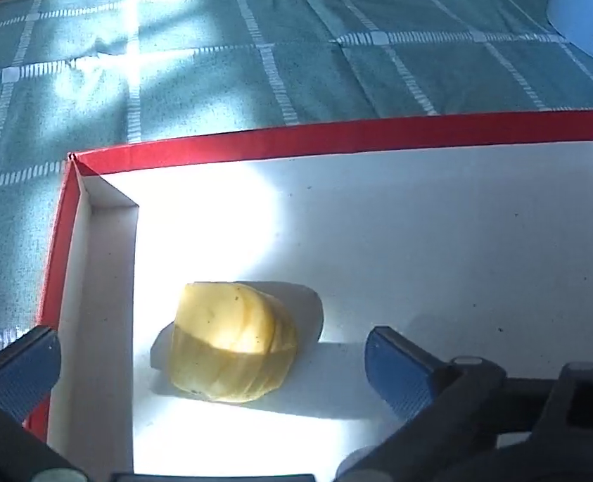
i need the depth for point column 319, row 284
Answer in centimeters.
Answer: 21.9 centimeters
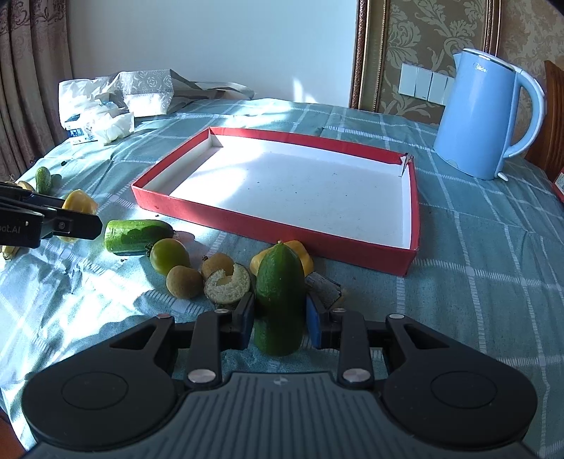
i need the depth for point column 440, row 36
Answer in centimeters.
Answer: 44.1 centimeters
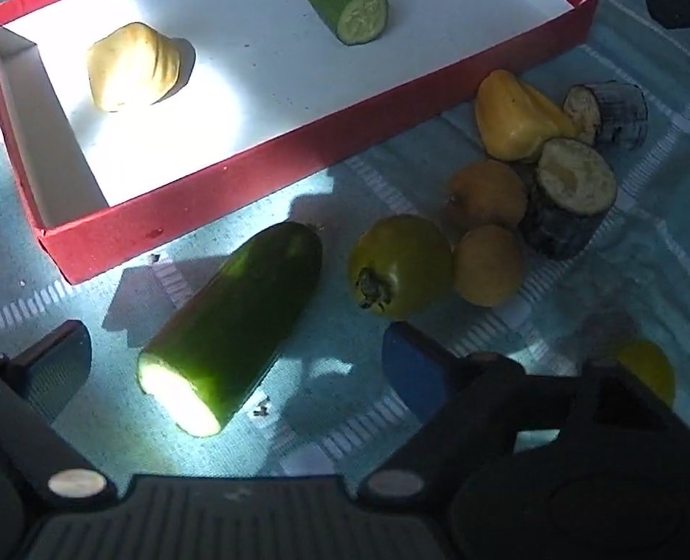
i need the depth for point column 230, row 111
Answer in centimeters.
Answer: 23.5 centimeters
